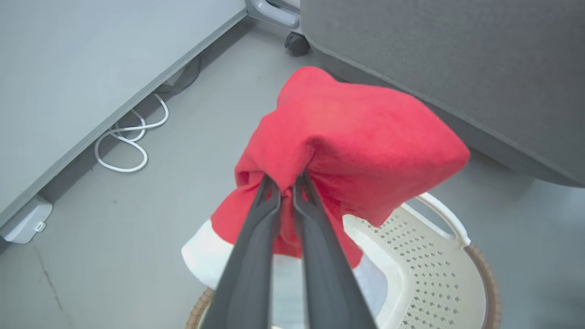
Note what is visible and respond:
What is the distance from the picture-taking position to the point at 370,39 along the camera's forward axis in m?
0.336

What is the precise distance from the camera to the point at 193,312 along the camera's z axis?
0.724 ft

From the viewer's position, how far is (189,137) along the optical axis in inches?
19.87

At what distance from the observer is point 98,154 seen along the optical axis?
0.504 metres

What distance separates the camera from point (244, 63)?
591 millimetres

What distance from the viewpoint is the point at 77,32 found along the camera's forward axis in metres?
0.342

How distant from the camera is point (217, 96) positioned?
0.551 m

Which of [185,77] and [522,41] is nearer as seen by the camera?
[522,41]

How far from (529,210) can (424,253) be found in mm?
247

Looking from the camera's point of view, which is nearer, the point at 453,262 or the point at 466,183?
the point at 453,262

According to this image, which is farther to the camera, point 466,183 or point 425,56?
point 466,183

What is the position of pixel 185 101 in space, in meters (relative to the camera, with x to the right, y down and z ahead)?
(-0.267, -0.139, 0.554)

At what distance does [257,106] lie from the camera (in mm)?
526

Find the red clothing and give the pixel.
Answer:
(356, 137)

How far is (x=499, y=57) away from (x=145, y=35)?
0.566 metres

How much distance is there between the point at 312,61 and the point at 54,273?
2.335ft

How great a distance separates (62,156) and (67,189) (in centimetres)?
10.7

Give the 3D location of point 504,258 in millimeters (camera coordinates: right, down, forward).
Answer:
(335, 160, 339)
